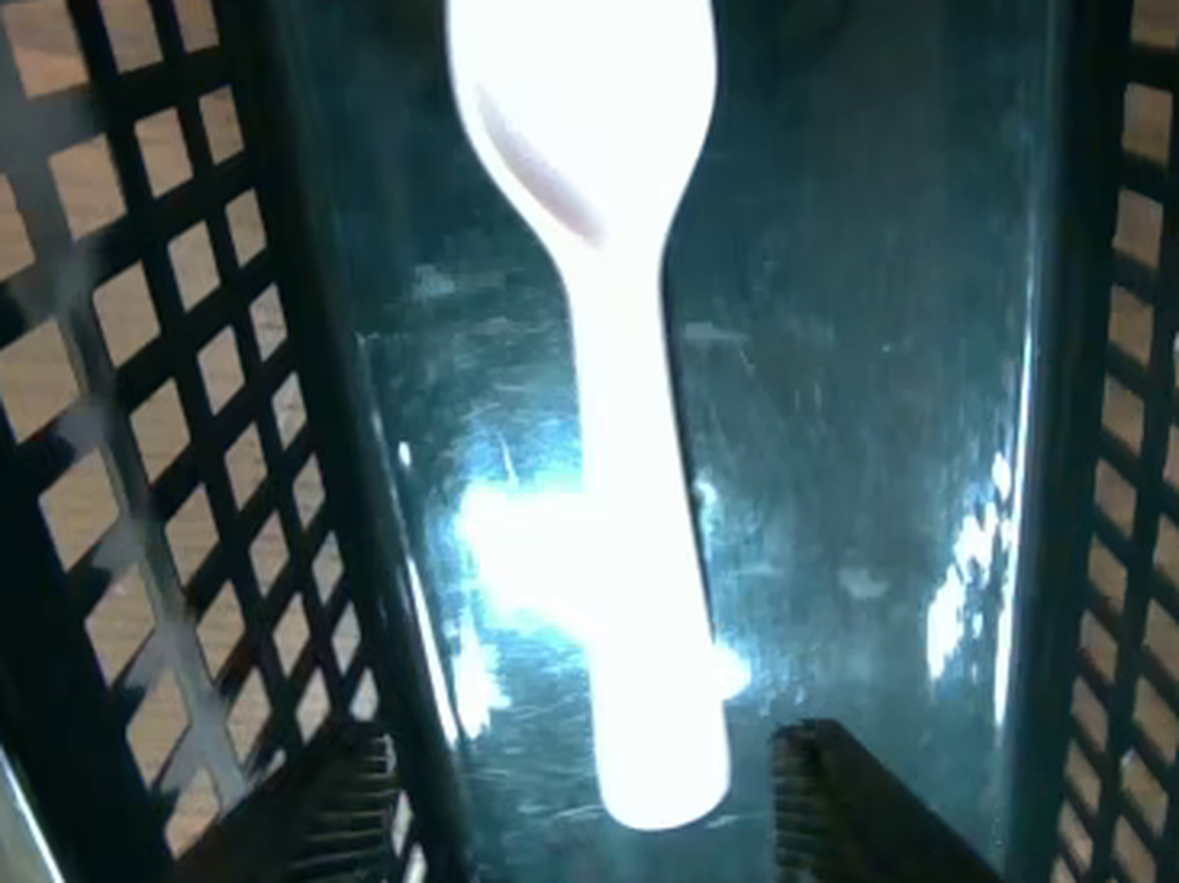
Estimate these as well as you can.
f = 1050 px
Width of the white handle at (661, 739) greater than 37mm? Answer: no
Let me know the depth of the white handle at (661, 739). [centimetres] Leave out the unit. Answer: 18.4
